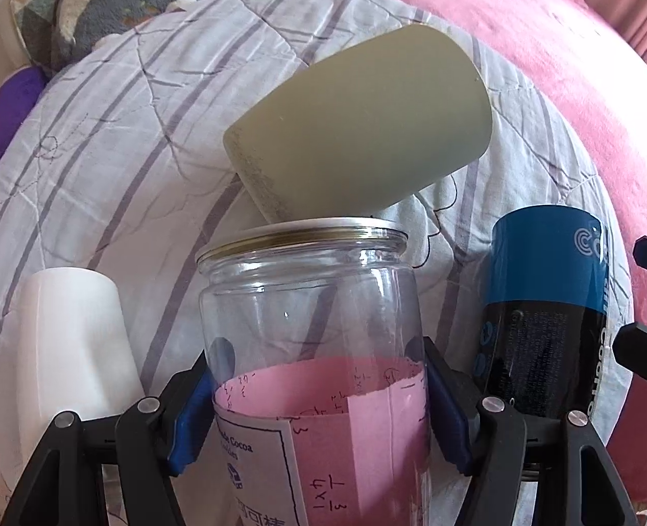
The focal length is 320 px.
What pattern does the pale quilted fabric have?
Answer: It has greyish-purple stripes along with thin, dark squiggly lines.
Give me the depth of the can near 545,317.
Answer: 9.5 centimeters
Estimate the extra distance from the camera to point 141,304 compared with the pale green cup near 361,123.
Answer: 3.3 centimeters
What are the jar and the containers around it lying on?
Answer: A pale quilted fabric
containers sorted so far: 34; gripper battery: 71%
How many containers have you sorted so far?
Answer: I have sorted 34 containers so far.
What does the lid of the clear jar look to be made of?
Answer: Shiny metal
